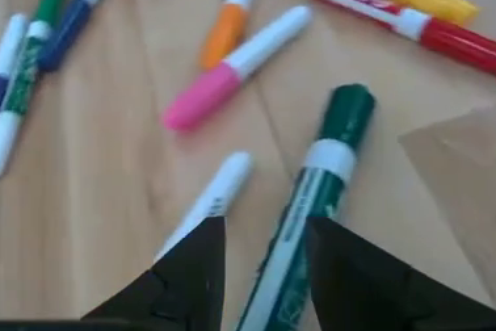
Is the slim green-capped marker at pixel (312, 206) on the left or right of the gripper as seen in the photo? Should be right.
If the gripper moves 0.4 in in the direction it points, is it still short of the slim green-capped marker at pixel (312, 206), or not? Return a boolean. True
